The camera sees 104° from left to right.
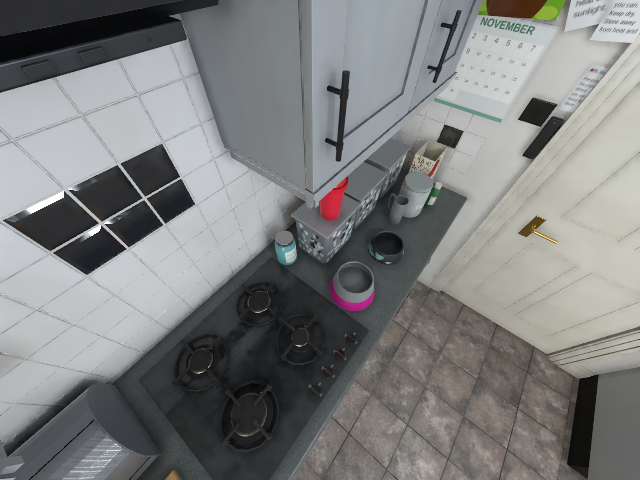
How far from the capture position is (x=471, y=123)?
3.707ft

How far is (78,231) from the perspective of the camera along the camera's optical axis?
1.700 ft

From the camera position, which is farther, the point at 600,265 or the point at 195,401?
the point at 600,265

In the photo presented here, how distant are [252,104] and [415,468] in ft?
6.22

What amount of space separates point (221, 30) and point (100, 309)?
0.71m

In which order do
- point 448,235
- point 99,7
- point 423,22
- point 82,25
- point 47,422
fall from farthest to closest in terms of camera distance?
point 448,235 → point 47,422 → point 423,22 → point 82,25 → point 99,7

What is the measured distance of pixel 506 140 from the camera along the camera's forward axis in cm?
108.9

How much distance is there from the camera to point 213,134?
0.65 meters

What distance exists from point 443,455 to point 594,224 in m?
1.43

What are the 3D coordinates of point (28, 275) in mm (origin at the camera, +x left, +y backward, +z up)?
(573, -491, -70)

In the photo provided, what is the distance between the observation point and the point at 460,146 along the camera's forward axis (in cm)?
122.1

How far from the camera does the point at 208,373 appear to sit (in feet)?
2.71

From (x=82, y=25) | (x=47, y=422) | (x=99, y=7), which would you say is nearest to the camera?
(x=99, y=7)

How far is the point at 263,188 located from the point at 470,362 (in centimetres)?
179.3

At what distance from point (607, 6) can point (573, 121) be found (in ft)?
1.06

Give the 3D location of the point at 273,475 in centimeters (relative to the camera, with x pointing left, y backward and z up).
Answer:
(12.8, -68.6, -64.7)

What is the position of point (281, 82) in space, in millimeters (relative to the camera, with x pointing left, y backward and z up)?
(65, -419, 264)

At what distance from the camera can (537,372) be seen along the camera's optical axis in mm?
1680

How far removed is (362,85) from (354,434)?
1750 mm

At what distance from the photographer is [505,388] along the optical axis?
1.62 m

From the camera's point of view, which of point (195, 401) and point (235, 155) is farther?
point (195, 401)

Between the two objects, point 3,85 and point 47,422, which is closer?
point 3,85

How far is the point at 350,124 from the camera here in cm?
56.1
